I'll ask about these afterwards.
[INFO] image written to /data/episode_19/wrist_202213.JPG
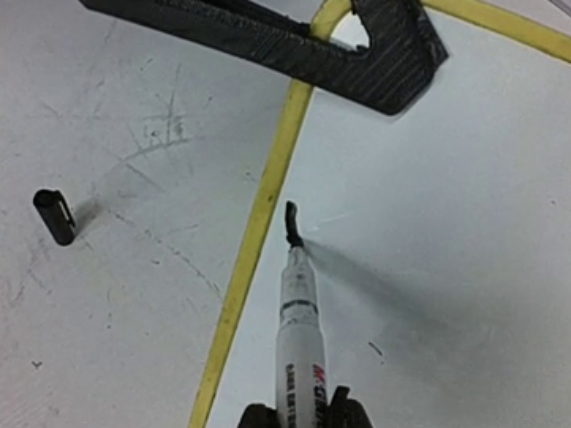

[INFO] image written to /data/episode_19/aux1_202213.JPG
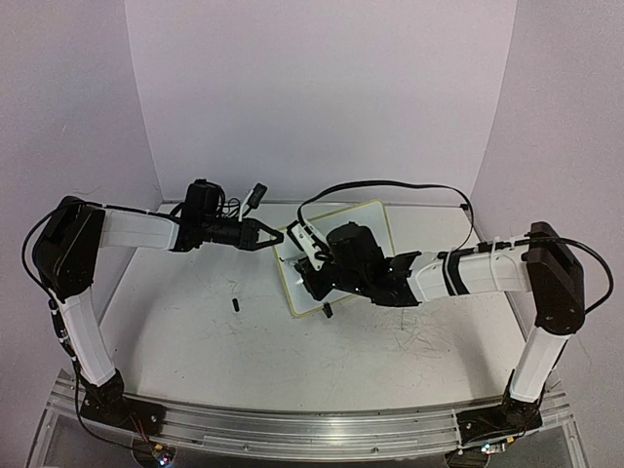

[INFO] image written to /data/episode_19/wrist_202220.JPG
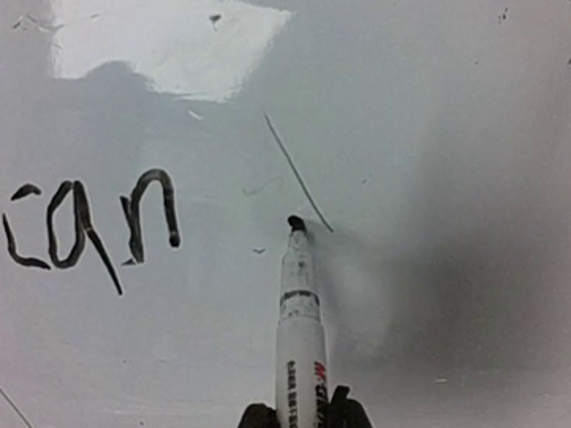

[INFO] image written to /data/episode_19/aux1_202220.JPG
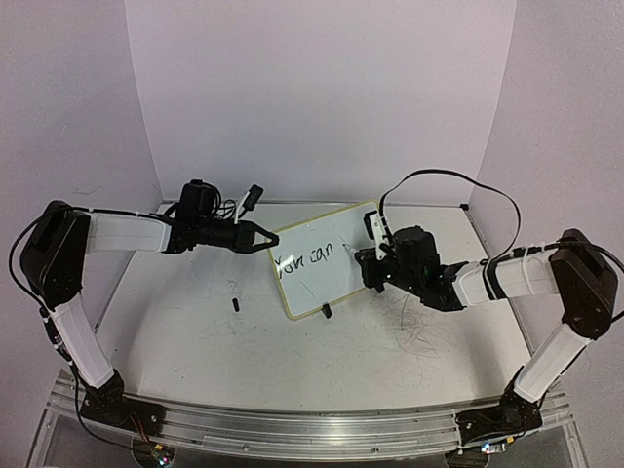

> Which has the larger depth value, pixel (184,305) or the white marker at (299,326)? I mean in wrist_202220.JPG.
That would be pixel (184,305).
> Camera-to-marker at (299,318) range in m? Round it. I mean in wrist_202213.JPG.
Around 0.11 m.
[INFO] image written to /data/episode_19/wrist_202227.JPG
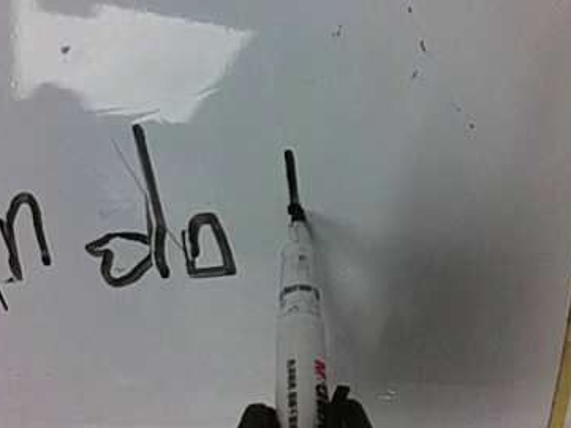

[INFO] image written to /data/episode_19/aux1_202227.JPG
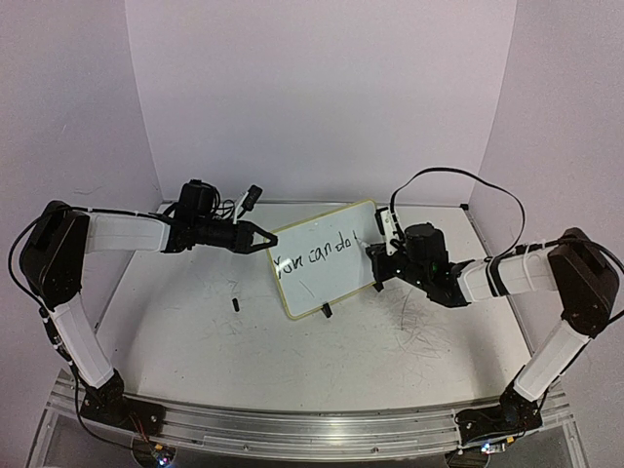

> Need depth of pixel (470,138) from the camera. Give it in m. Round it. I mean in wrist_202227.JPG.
Maybe 0.12 m.
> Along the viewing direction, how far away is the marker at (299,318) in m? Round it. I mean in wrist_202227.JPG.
0.11 m, roughly.
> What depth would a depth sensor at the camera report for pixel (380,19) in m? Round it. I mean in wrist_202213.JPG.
Roughly 0.11 m from the viewpoint.
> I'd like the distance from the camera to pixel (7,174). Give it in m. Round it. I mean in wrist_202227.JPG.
About 0.13 m.
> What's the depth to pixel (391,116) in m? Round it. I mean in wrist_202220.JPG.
0.12 m from the camera.
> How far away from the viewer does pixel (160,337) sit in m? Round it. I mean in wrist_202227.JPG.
Maybe 0.15 m.
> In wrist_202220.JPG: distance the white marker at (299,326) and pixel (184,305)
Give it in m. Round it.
About 0.05 m.
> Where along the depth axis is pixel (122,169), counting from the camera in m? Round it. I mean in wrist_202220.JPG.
The depth is 0.13 m.
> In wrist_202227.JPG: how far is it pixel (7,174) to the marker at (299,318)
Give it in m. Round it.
I'd say 0.09 m.
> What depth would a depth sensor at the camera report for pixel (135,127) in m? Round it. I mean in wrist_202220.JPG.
That's 0.13 m.
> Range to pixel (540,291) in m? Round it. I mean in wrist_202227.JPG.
Pixel (540,291) sits about 0.13 m away.
